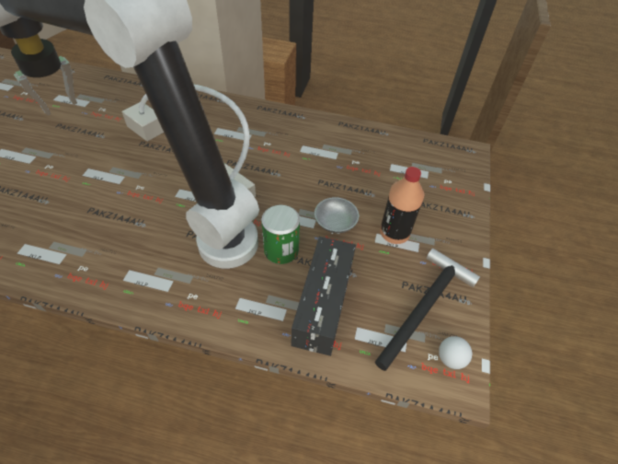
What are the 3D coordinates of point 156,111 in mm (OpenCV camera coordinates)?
(-237, -186, 685)

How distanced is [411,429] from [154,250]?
1163 mm

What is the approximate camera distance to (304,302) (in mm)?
775

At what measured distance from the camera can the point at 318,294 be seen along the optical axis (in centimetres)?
78.7

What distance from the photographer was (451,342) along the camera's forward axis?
765 mm

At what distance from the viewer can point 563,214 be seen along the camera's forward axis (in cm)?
225.0

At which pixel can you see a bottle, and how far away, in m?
[402,207], 0.867 m

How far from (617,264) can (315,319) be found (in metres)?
1.959

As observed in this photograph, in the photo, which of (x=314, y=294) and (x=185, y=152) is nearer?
(x=185, y=152)

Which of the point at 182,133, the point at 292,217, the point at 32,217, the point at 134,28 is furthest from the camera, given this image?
the point at 32,217

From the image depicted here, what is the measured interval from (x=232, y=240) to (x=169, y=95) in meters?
0.314

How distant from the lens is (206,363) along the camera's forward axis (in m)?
1.695

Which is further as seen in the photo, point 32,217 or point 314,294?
point 32,217

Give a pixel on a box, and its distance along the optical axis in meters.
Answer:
(323, 296), 0.784 meters

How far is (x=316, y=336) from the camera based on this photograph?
0.746 m

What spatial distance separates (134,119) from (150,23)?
57.0 centimetres

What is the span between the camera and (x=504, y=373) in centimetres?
171.2

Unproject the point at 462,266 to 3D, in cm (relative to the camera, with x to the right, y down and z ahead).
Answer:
(31.6, 7.2, 89.8)

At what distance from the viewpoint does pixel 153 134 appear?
1133 millimetres

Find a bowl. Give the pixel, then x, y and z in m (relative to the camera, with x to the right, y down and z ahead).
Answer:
(337, 214), at (0.064, -0.038, 0.999)

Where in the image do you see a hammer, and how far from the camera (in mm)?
(425,305), 839 mm
